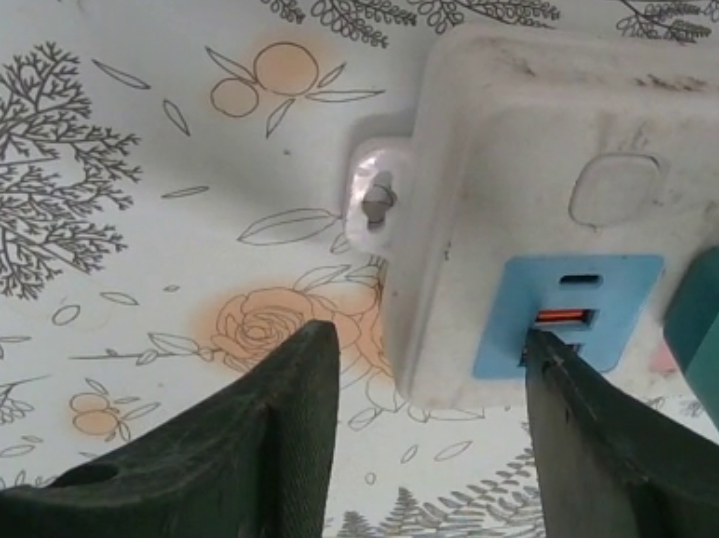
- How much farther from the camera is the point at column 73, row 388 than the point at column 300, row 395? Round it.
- Roughly 3 in
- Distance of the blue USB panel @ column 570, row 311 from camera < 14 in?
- Yep
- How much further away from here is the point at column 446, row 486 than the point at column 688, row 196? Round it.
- Roughly 4 in
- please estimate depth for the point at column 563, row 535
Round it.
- Roughly 4 in
